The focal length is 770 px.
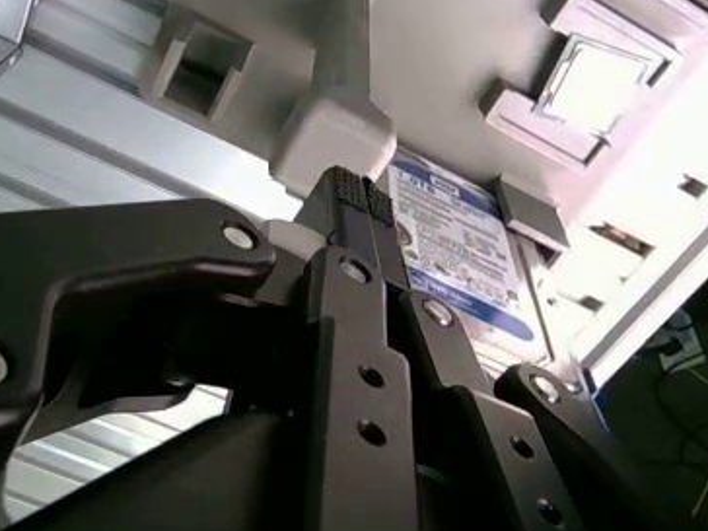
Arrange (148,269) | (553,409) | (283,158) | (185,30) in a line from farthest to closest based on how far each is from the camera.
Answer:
1. (185,30)
2. (283,158)
3. (553,409)
4. (148,269)

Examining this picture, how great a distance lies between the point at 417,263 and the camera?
279 millimetres

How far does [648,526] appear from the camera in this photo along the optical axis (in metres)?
0.101

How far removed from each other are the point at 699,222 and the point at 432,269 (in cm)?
18.5

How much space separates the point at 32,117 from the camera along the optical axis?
364mm

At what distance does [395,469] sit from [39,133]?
338mm

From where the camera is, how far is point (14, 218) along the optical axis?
90 millimetres

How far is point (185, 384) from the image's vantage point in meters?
0.107

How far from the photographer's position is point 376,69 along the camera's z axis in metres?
0.345

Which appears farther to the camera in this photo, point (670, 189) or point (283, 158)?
point (670, 189)

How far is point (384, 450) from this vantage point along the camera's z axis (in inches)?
3.31

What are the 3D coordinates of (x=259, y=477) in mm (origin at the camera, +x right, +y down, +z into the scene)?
(-10, 23, 82)

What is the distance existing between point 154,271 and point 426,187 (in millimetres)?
247

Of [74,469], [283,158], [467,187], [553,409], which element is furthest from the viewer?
[74,469]

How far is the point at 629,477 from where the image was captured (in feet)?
0.357

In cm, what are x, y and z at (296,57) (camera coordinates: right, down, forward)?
(-2.6, -9.3, 34.3)

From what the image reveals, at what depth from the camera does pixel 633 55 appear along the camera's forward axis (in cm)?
33.2

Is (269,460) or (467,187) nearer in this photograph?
(269,460)

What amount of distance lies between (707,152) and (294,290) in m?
0.315

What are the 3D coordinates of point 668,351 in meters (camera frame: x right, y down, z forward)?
(0.568, 0.156, 1.433)

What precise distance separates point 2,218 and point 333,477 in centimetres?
5.0

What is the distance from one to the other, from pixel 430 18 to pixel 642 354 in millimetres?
1252

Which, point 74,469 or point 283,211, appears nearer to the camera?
point 283,211
